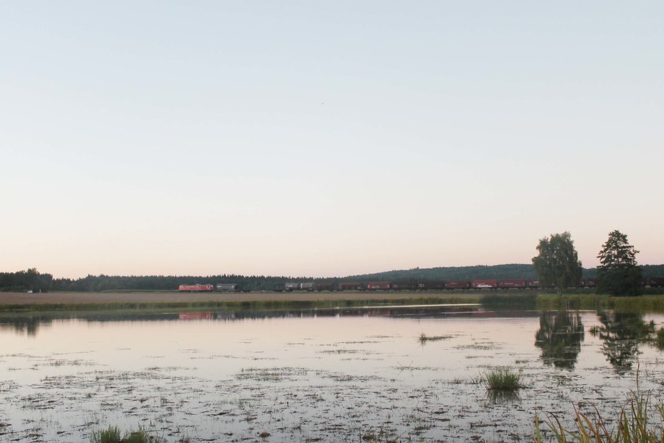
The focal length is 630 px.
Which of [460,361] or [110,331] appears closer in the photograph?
[460,361]

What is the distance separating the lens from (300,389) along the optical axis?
17.1m

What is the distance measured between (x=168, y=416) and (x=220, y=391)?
3.45 meters

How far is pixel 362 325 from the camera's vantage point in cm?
4610

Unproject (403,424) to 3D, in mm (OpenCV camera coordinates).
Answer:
(1411, 3995, 12254)

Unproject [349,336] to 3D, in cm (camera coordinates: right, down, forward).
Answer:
(102, 662, 3597)

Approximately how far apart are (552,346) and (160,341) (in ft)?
66.2

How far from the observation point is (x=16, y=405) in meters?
15.4

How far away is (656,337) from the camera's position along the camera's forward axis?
96.9ft

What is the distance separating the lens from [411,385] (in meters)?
17.4

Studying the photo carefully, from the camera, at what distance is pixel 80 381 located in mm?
19468

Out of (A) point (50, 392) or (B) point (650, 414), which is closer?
(B) point (650, 414)

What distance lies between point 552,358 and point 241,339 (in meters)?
17.6

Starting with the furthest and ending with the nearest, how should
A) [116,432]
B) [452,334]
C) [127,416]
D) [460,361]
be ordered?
[452,334] → [460,361] → [127,416] → [116,432]

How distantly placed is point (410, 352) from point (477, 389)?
9989 millimetres

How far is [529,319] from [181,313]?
37.3m

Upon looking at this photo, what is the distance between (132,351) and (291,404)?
52.9 feet

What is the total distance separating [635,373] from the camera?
18564 mm

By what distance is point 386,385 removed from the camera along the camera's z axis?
1743 cm

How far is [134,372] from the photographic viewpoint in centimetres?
2152

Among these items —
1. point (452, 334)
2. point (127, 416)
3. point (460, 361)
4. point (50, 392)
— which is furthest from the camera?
point (452, 334)

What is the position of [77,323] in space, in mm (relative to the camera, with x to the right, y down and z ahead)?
(-21017, 8430, 51940)

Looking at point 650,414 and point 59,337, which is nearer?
point 650,414
